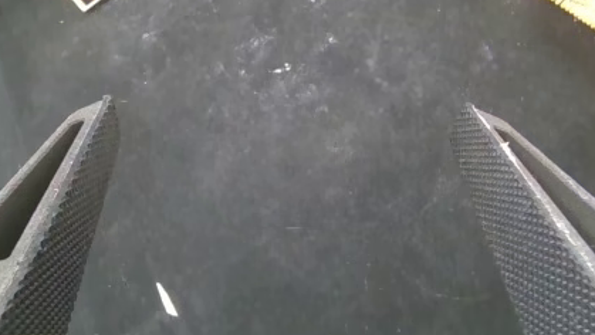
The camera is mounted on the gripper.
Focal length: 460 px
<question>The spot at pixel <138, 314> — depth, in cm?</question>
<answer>Around 24.5 centimetres.</answer>
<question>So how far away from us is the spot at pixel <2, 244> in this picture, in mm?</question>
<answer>Around 91 millimetres.</answer>
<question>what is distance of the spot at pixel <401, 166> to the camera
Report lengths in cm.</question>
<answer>Around 25.1 centimetres.</answer>
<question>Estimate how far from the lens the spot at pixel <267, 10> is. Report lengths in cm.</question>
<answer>Around 30.5 centimetres.</answer>
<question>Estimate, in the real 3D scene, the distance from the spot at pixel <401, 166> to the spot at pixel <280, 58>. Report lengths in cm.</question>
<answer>Around 10.1 centimetres.</answer>
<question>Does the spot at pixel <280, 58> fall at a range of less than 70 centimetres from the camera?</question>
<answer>Yes.</answer>
